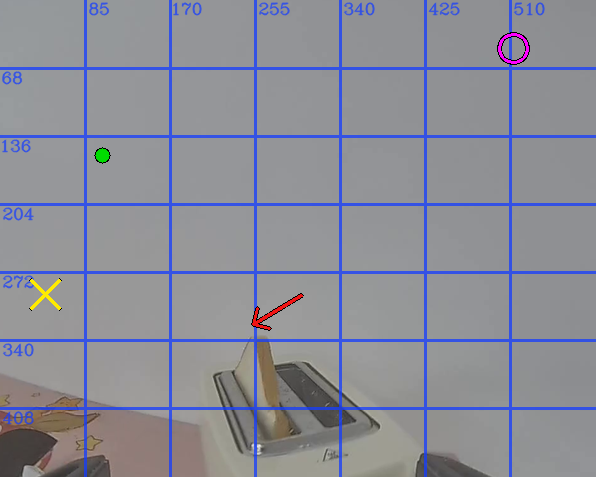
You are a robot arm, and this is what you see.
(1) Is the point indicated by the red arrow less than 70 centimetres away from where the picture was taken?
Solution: yep
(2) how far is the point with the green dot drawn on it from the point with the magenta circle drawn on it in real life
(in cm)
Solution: 62.0 centimetres
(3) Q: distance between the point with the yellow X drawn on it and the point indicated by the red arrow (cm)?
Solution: 44.6 centimetres
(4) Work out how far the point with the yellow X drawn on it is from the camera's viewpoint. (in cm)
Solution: 52.9 centimetres
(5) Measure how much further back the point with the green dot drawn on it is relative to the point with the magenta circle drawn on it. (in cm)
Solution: 13.5 centimetres
